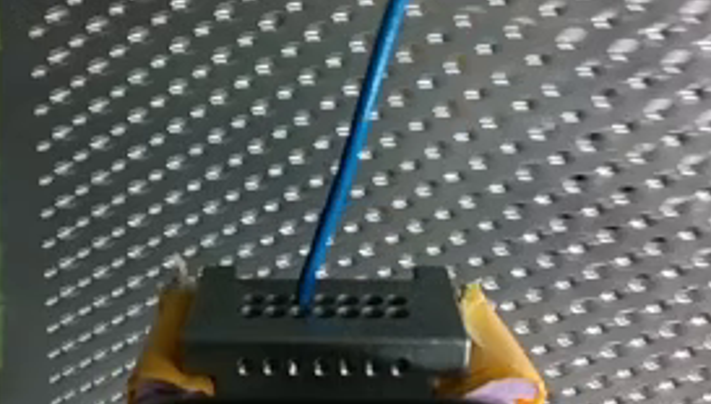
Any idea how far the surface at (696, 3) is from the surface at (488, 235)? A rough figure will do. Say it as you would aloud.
five inches
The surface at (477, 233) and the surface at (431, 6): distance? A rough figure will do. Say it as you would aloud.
four inches
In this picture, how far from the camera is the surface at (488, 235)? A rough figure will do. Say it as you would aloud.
fourteen inches
